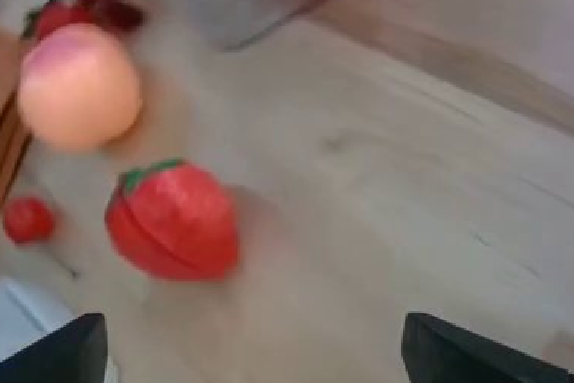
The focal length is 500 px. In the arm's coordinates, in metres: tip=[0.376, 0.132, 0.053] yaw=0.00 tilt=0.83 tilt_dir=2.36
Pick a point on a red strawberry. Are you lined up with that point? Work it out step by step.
Red strawberry: at (171, 226)
Where the gripper would land, going straight down: (374, 338)
Gap right in the picture ≈ -0.053 m
Gap up in the picture ≈ 0.036 m
Picture right, in the arm's axes = (cos(yaw), sin(yaw)) = (cos(0.00), sin(0.00)) = (1.000, 0.000)
Picture up, in the arm's axes = (-sin(yaw), cos(yaw)) = (0.000, 1.000)
Move = gap right * picture right + gap up * picture up = -0.053 * (1.000, 0.000) + 0.036 * (0.000, 1.000) = (-0.053, 0.036) m
New position = tip + move = (0.376, 0.132) + (-0.053, 0.036) = (0.323, 0.168) m
Length of the move = sqrt((-0.053)^2 + 0.036^2) = 0.064 m
Lined up (within 0.02 m)? 0.064 >= 0.02, so no
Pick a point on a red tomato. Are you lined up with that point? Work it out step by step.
Red tomato: at (29, 215)
Where the gripper would land, going straight down: (374, 338)
Gap right in the picture ≈ -0.162 m
Gap up in the picture ≈ 0.060 m
Picture right, in the arm's axes = (cos(yaw), sin(yaw)) = (cos(0.00), sin(0.00)) = (1.000, 0.000)
Picture up, in the arm's axes = (-sin(yaw), cos(yaw)) = (0.000, 1.000)
Move = gap right * picture right + gap up * picture up = -0.162 * (1.000, 0.000) + 0.060 * (0.000, 1.000) = (-0.162, 0.060) m
New position = tip + move = (0.376, 0.132) + (-0.162, 0.060) = (0.214, 0.192) m
Length of the move = sqrt((-0.162)^2 + 0.060^2) = 0.173 m
Lined up (within 0.02 m)? 0.173 >= 0.02, so no
